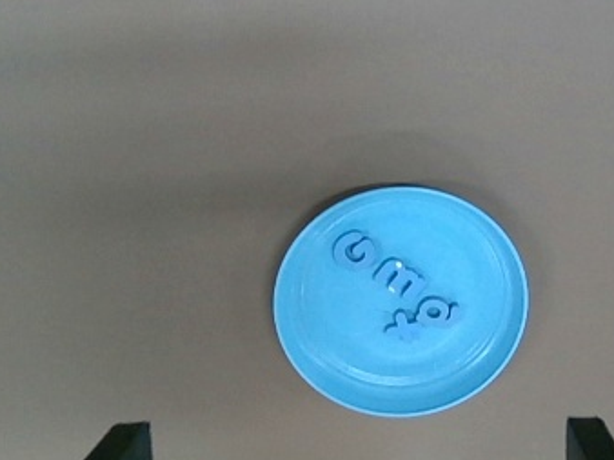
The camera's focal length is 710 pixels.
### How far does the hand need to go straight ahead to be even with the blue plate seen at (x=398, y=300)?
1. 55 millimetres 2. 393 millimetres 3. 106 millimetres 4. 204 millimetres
2.

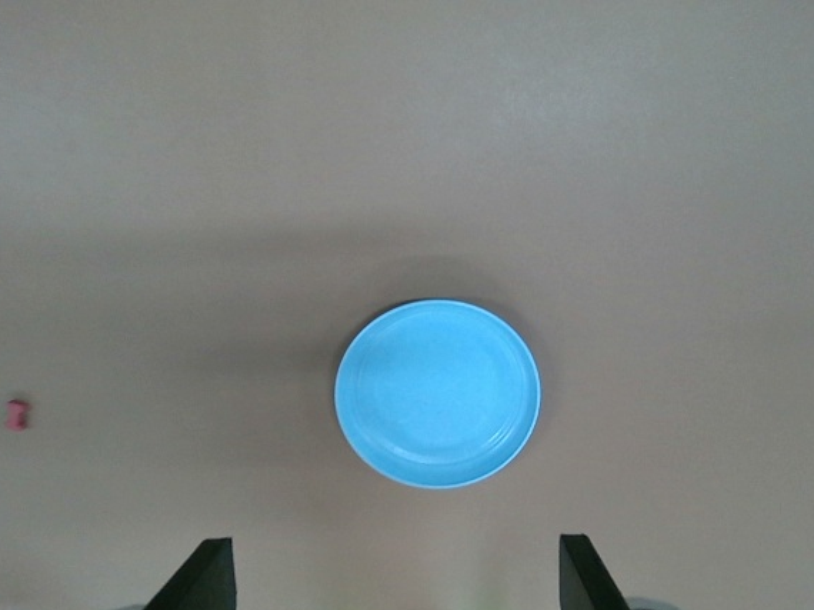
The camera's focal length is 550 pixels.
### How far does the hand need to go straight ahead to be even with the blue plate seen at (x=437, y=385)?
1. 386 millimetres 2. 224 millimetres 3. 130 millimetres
1.

